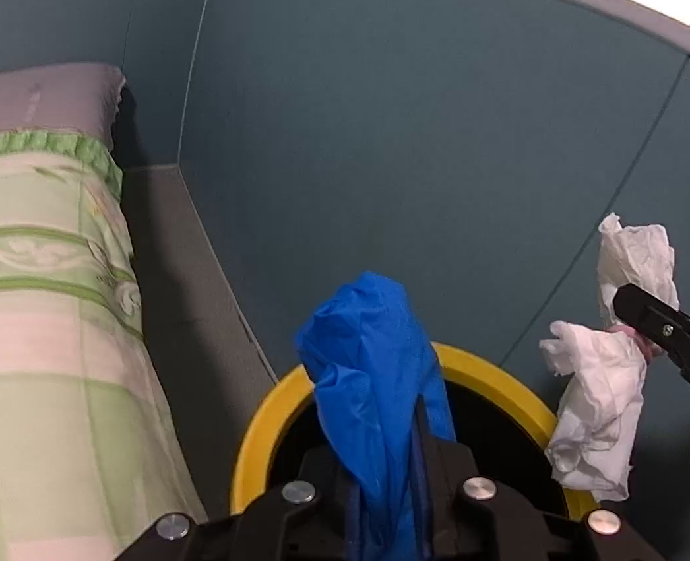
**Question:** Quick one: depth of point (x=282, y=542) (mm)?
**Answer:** Roughly 59 millimeters.

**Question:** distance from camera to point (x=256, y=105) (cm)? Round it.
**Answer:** 83 centimeters or so.

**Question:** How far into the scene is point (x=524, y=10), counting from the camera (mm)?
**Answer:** The camera is 299 millimeters from point (x=524, y=10).

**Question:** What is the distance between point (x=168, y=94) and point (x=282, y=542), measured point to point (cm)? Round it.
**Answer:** Best guess: 163 centimeters.

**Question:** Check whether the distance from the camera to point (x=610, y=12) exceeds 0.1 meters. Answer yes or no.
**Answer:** Yes

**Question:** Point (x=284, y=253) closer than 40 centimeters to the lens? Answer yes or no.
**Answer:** No

